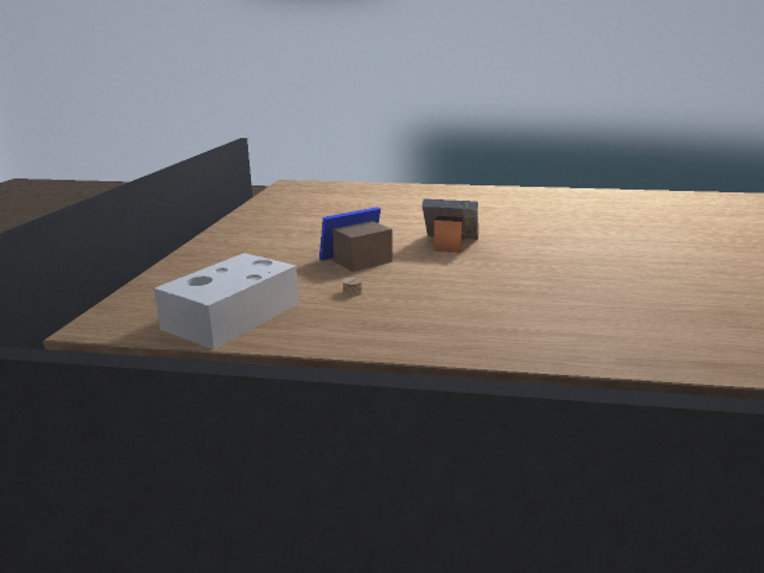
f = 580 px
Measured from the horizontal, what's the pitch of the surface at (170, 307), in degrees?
90°

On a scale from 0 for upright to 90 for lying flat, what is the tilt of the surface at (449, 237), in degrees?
0°

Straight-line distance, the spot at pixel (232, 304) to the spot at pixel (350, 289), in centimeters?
22.4 cm

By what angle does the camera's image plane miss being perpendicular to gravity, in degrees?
67°

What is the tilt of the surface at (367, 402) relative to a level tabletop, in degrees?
90°

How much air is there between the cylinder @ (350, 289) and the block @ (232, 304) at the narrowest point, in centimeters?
8.3 cm

